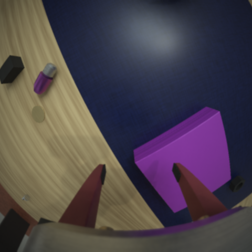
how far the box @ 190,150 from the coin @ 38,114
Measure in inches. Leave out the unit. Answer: 7.4
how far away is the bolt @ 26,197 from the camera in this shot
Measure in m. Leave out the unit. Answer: 0.187
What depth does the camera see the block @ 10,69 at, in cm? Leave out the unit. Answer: 10.1
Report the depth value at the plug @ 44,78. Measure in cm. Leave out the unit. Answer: 11.2
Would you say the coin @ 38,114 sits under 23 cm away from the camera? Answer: Yes
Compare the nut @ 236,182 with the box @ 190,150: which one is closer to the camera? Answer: box
